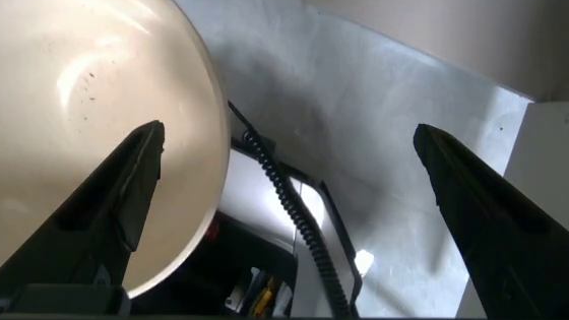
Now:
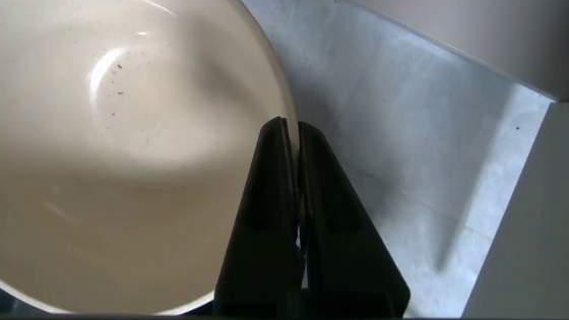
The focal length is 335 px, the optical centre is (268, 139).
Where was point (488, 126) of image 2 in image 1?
[472, 128]
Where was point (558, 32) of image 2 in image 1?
[530, 35]
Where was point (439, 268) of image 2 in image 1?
[433, 269]
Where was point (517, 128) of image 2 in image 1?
[501, 128]
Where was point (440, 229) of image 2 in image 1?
[432, 230]
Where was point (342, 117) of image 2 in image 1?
[332, 124]
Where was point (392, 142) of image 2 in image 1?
[381, 147]
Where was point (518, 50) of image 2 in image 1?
[494, 54]
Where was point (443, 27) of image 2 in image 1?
[422, 35]
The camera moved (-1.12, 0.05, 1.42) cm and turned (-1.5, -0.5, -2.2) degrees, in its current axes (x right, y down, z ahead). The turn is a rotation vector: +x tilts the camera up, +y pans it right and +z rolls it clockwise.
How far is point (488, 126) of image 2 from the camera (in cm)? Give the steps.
Same point in image 1: (472, 128)
Lens distortion: small
Without the rotation = (472, 128) rotated by (1.5, 0.5, 2.2) degrees = (477, 127)
Shift in x = 477 - 488 = -11 px
Pixels from centre = 477 - 268 = 209 px
Depth = (focal length × move right - pixels from centre × move ahead) / shift = (335 × (-1.12) - 209 × 1.42) / (-11) = (-375.2 - 296.78) / (-11) = -671.98 / (-11) = 61.1 cm
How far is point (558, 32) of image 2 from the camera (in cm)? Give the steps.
Same point in image 1: (530, 35)
Lens distortion: small
Without the rotation = (530, 35) rotated by (1.5, 0.5, 2.2) degrees = (541, 35)
Shift in x = 541 - 558 = -17 px
Pixels from centre = 541 - 268 = 273 px
Depth = (focal length × move right - pixels from centre × move ahead) / shift = (335 × (-1.12) - 273 × 1.42) / (-17) = (-375.2 - 387.66) / (-17) = -762.86 / (-17) = 44.9 cm
